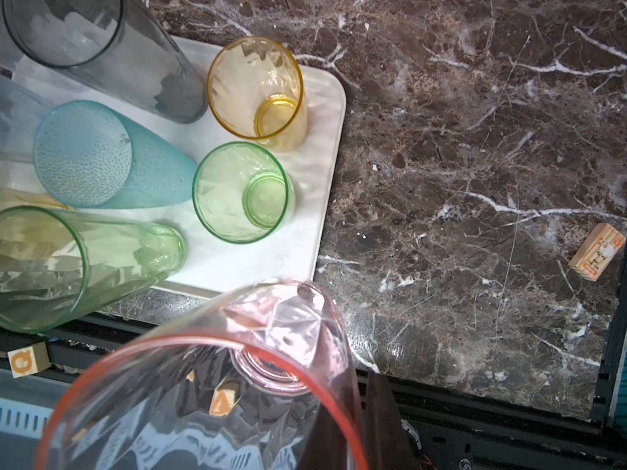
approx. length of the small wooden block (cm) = 6.5
